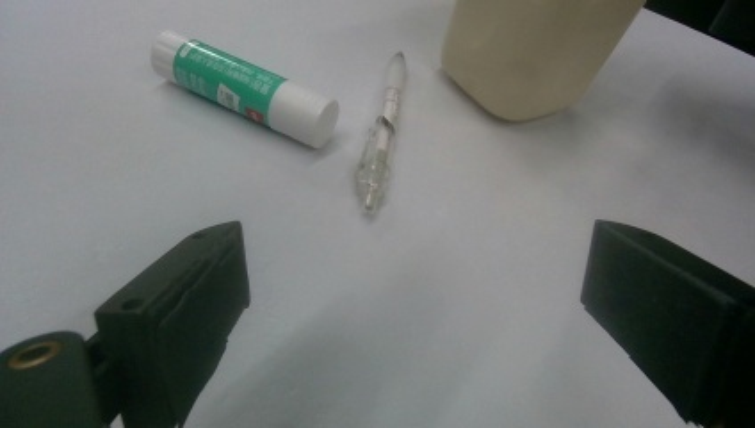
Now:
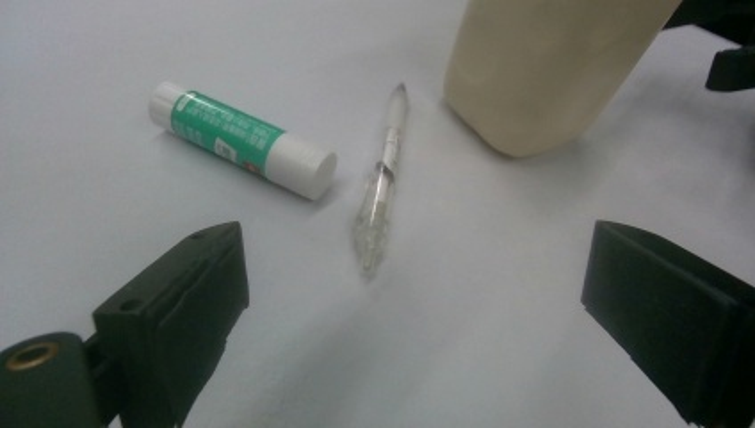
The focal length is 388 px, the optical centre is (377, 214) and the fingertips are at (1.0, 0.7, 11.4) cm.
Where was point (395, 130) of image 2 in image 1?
[395, 90]
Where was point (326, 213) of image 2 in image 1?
[328, 161]
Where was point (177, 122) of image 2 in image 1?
[179, 69]
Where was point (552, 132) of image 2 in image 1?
[547, 95]
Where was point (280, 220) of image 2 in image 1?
[282, 166]
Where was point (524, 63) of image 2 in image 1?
[521, 21]
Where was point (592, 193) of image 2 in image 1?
[585, 160]
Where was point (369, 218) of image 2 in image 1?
[371, 163]
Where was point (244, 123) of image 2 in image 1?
[248, 70]
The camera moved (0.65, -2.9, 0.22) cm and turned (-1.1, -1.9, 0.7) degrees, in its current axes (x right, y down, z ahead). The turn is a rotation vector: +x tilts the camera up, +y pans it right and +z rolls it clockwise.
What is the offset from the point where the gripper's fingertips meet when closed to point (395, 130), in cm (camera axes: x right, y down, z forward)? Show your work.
In image 1: (395, 90)
Lens distortion: small
With the camera's turn undone = (395, 90) rotated by (1.1, 1.9, -0.7) degrees = (406, 81)
Parallax in y = 81 - 130 = -49 px
Pixels from centre = 81 - 214 = -133 px
Depth = (focal length * move down - pixels from centre * move ahead) / parallax = (388 * (-2.9) - (-133) * 0.22) / (-49) = (-1125.2 - (-29.26)) / (-49) = -1095.94 / (-49) = 22.4 cm
Right of the camera = (x - centre x) * depth / focal length = (395 - 377) * 22.4 / 388 = 1.0 cm
Down from the camera = (y - centre y) * depth / focal length = (130 - 214) * 22.4 / 388 = -4.8 cm
From the fingertips = (right, down, depth) - fingertips = (1.0, -4.8, 22.4) - (1.0, 0.7, 11.4) = (0.0, -5.5, 11.0) cm
Is that point where the fingertips would close? no
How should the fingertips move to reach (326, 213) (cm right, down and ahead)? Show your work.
In image 1: (328, 161)
Lens distortion: small
With the camera's turn undone = (328, 161) rotated by (1.1, 1.9, -0.7) degrees = (340, 154)
Parallax in y = 154 - 213 = -59 px
Pixels from centre = 154 - 214 = -60 px
Depth = (focal length * move down - pixels from centre * move ahead) / parallax = (388 * (-2.9) - (-60) * 0.22) / (-59) = (-1125.2 - (-13.2)) / (-59) = -1112 / (-59) = 18.8 cm
Right of the camera = (x - centre x) * depth / focal length = (326 - 377) * 18.8 / 388 = -2.5 cm
Down from the camera = (y - centre y) * depth / focal length = (213 - 214) * 18.8 / 388 = 0.0 cm
From the fingertips = (right, down, depth) - fingertips = (-2.5, 0.0, 18.8) - (1.0, 0.7, 11.4) = (-3.5, -0.7, 7.4) cm
Is that point where the fingertips would close? no
